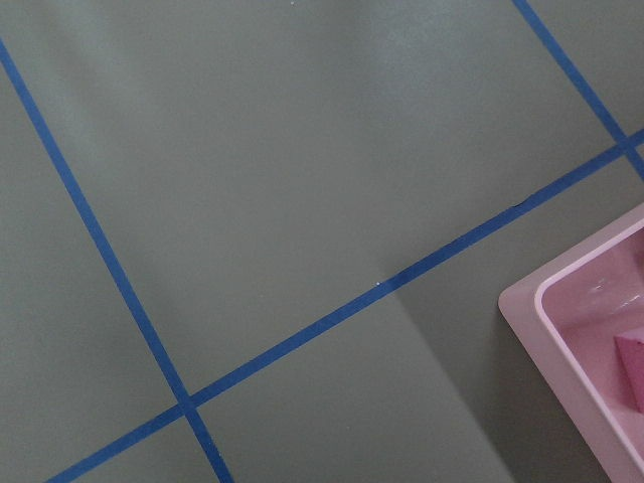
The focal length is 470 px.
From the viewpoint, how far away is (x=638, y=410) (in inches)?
13.66

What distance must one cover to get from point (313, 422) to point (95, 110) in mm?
314

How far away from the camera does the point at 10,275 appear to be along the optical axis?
1.260 ft

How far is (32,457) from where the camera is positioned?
0.369 meters

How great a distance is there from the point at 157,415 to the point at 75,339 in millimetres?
90

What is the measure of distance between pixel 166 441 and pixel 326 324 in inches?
6.09

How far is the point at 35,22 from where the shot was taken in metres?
0.406

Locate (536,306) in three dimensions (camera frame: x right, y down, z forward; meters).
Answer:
(0.120, 0.035, 0.261)

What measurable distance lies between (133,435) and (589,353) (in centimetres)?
35.7

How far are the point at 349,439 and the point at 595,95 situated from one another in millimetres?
337

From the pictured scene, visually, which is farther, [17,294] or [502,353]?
[17,294]

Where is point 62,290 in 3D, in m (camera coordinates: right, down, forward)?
(-0.211, 0.038, 0.381)

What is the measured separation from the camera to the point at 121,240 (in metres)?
0.383

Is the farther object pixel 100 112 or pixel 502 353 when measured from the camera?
pixel 100 112

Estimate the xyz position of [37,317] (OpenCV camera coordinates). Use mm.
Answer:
(-232, 60, 380)

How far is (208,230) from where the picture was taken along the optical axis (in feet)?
1.247

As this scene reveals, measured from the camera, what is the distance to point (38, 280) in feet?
1.255

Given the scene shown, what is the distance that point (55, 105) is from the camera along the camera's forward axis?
0.397 meters

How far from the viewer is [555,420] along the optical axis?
1.155ft

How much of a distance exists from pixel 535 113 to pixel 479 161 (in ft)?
0.200
